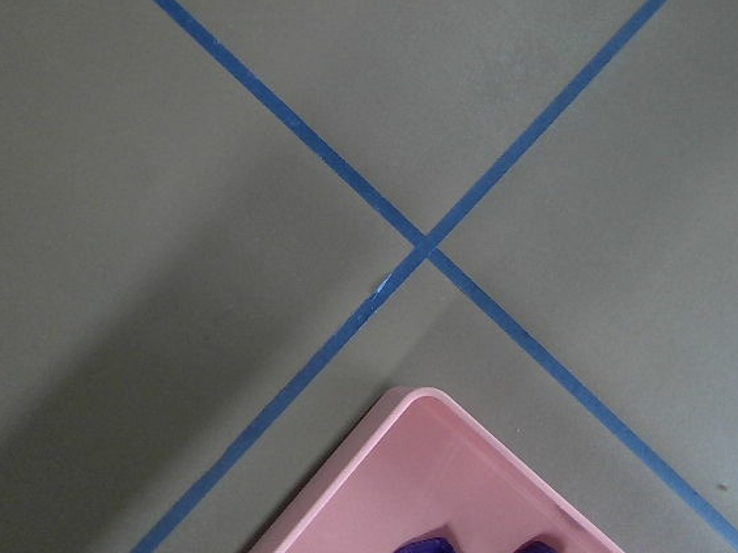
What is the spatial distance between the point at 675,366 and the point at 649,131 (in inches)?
6.45

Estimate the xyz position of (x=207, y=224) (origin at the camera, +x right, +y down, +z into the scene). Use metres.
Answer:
(-0.103, -0.033, 0.387)

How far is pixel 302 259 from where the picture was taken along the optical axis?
391 millimetres

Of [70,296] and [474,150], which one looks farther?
[474,150]

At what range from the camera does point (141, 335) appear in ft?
1.245

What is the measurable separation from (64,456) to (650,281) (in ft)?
1.292

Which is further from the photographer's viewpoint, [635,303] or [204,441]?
[635,303]

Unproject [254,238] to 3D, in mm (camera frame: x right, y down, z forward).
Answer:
(-73, -24, 389)

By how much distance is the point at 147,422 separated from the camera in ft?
1.235

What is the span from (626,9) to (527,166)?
5.37 inches

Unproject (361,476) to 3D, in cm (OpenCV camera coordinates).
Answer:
(-0.5, 12.7, 38.4)

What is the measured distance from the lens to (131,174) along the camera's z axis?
0.385m

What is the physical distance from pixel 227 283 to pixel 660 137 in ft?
1.024

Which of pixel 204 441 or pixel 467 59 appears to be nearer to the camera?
pixel 204 441

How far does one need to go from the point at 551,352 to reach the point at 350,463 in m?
0.177

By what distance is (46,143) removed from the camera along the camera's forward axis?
0.381 m

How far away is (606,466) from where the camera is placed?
15.77 inches

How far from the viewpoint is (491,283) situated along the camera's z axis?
15.80 inches

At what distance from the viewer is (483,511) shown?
0.390 metres

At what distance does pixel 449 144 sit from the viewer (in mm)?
404

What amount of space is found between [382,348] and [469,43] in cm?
21.5
